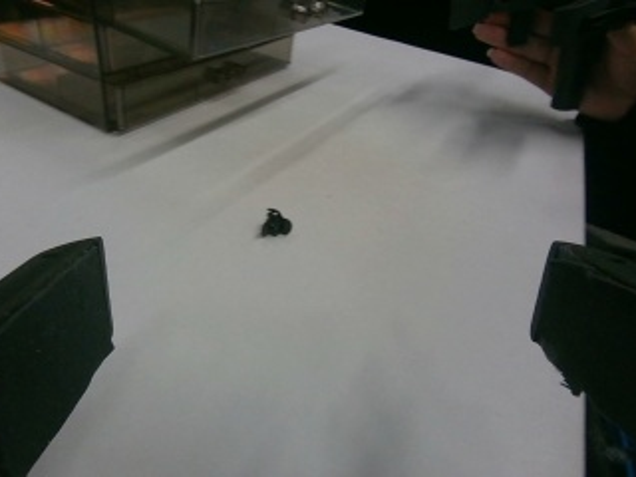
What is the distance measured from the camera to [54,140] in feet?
0.879

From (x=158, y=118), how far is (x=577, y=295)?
0.304 metres

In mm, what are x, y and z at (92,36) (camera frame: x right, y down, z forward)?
(-136, -122, 247)

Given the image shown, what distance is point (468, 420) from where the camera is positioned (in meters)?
0.168

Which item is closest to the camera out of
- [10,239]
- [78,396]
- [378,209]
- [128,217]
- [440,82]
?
[78,396]

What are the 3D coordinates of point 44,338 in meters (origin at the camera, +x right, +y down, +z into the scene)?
(-0.045, 0.017, 0.067)

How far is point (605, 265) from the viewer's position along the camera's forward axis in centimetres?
7.4

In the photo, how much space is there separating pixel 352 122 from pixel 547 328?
313 millimetres

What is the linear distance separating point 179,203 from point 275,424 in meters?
0.139

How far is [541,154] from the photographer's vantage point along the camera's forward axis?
0.385 meters

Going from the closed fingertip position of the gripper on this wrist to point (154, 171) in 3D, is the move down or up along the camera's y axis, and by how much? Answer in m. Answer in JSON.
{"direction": "up", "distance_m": 0.049}

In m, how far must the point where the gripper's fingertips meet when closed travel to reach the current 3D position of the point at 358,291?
0.101

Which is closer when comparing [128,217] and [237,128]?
[128,217]

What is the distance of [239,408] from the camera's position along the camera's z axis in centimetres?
15.2

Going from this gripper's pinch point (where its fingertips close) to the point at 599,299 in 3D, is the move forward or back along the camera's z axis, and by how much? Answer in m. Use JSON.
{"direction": "back", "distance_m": 0.042}

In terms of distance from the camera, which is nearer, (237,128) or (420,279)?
(420,279)

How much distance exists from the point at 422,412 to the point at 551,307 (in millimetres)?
102

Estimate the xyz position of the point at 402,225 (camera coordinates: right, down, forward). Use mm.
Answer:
(49, -8, 262)

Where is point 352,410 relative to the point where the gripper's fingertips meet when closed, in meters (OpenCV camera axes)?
(0.013, 0.056, 0.047)

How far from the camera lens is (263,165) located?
0.951ft

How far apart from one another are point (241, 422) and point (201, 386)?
2.0cm

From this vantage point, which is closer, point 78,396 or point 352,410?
point 78,396

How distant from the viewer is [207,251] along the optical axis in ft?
0.700

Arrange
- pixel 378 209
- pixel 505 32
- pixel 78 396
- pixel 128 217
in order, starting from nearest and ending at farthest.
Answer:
pixel 78 396
pixel 128 217
pixel 378 209
pixel 505 32

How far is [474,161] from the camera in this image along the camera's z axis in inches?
13.82

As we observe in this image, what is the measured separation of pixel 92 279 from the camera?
81 millimetres

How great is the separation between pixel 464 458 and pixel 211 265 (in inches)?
5.17
